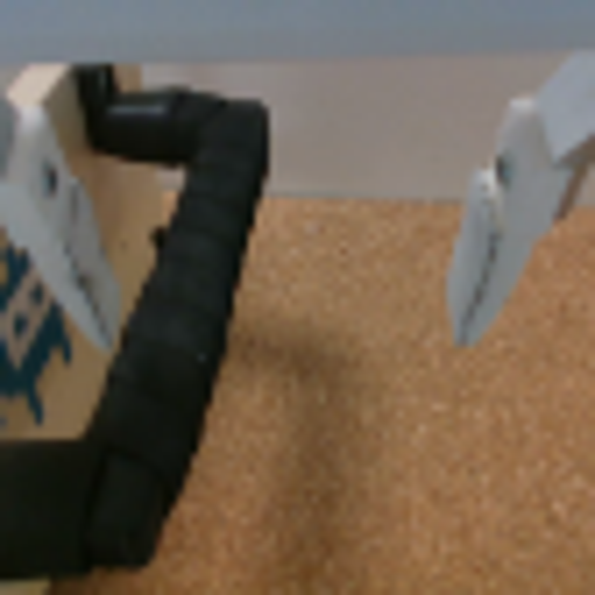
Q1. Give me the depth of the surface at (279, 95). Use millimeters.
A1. The camera is 498 mm from the surface at (279, 95).

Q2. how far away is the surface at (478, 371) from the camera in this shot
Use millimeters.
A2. 417 mm.

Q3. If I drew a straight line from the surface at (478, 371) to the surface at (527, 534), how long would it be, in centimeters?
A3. It comes to 10.0 cm.

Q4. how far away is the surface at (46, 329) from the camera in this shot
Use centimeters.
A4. 29.0 cm or so.

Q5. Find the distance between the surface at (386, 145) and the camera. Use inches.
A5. Maybe 20.4 in.

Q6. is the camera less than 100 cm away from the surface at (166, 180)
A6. yep

